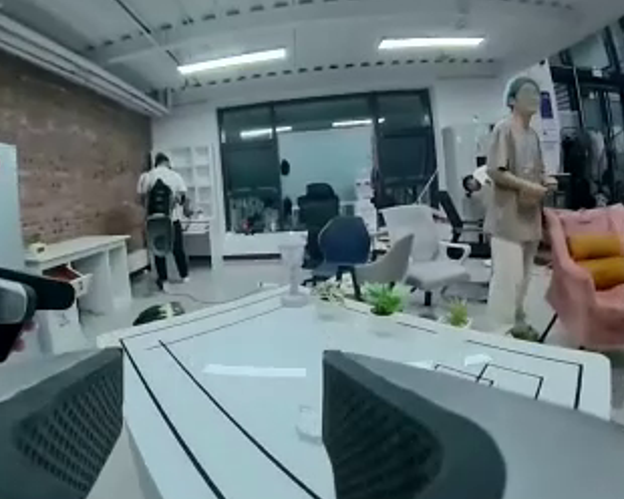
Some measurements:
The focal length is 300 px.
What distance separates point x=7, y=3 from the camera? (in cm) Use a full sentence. Along the camera's viewing axis, point x=7, y=3 is 113 centimeters out.
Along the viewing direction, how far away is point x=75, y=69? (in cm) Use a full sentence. The estimated depth of point x=75, y=69 from the camera is 212 centimeters.
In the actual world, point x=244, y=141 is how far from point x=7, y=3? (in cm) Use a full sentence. Point x=244, y=141 and point x=7, y=3 sit about 373 centimeters from each other.
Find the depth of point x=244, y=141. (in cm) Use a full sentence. Point x=244, y=141 is at a depth of 461 centimeters.
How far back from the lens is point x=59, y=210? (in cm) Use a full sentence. Point x=59, y=210 lies at roughly 231 centimeters from the camera.
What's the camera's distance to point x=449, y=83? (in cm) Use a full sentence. Relative to the camera, point x=449, y=83 sits at a depth of 458 centimeters.
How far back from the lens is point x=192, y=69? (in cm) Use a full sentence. Relative to the camera, point x=192, y=69 sits at a depth of 285 centimeters.
